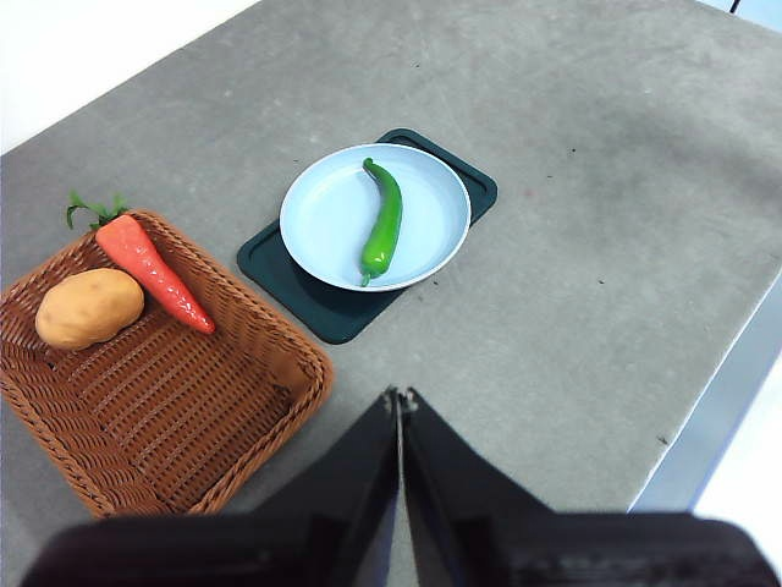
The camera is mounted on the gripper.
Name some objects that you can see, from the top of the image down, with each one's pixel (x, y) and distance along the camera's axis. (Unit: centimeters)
- light blue plate: [328, 214], 61.3 cm
- red carrot: [119, 235], 51.0 cm
- green chili pepper: [378, 252], 55.4 cm
- brown potato: [83, 310], 48.3 cm
- dark green tray: [335, 314], 54.2 cm
- brown wicker basket: [161, 416], 48.2 cm

